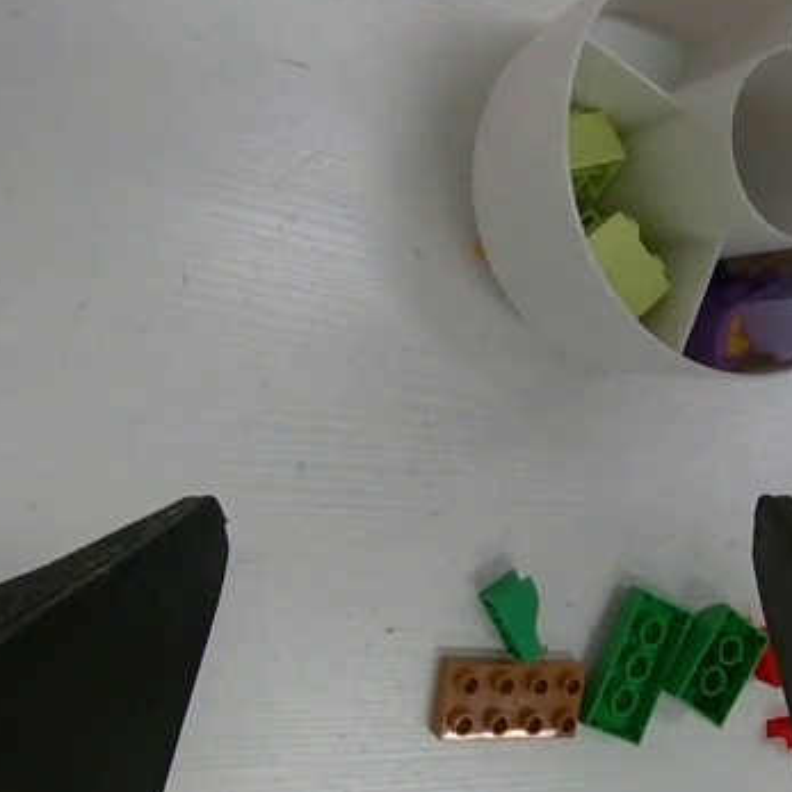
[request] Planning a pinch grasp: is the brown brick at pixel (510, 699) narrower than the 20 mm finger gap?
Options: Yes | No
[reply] No
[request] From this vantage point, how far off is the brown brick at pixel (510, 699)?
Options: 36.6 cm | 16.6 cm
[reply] 36.6 cm
